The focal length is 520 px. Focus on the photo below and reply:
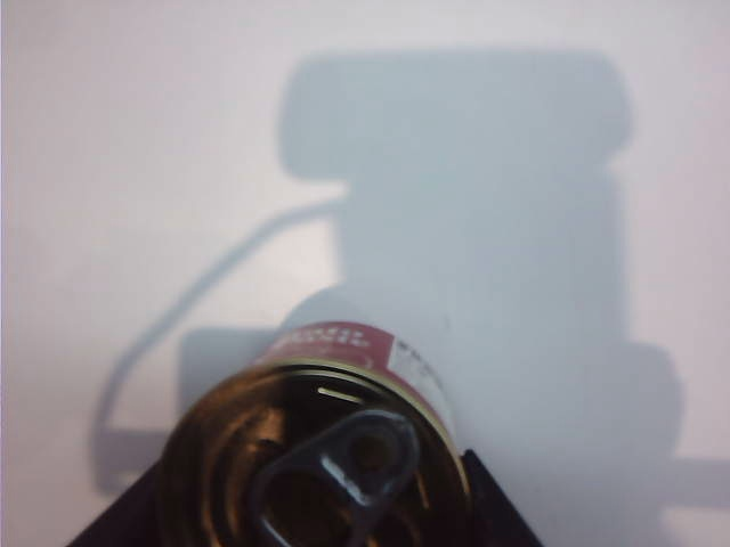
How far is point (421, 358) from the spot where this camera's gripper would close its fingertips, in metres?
0.045

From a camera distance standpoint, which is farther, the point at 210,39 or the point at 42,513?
the point at 42,513

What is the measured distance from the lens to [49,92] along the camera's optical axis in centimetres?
13.4

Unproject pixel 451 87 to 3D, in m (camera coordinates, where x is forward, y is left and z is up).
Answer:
(0.125, -0.019, 0.045)

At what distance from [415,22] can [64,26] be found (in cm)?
8.9

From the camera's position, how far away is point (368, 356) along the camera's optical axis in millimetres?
100

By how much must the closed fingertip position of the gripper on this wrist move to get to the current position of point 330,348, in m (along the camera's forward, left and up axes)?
(0.003, -0.001, 0.023)

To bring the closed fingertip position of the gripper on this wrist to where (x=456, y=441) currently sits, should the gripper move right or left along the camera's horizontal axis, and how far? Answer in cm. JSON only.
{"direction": "right", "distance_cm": 3.1}

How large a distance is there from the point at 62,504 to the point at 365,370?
0.394 ft

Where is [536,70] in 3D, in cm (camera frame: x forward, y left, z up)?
(12.3, -3.9, 4.8)

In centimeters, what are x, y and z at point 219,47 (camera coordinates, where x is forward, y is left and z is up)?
(12.9, 3.8, 5.5)

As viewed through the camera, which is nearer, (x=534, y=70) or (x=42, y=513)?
(x=534, y=70)

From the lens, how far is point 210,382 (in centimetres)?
14.0

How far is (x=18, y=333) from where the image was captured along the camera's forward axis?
14.4 cm

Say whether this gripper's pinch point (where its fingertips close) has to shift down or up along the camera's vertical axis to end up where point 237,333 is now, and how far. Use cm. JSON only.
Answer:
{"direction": "up", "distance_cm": 2.1}

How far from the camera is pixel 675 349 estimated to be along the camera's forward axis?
0.129m

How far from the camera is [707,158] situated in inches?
4.81

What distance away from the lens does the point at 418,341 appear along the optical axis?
134mm

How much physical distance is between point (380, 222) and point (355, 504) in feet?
0.232

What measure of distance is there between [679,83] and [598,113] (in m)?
0.019

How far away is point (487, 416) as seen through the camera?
5.31 inches

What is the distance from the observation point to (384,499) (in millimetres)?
80

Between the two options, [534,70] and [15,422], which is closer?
[534,70]

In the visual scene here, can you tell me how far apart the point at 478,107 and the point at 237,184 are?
63 mm

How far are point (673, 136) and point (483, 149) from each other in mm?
44
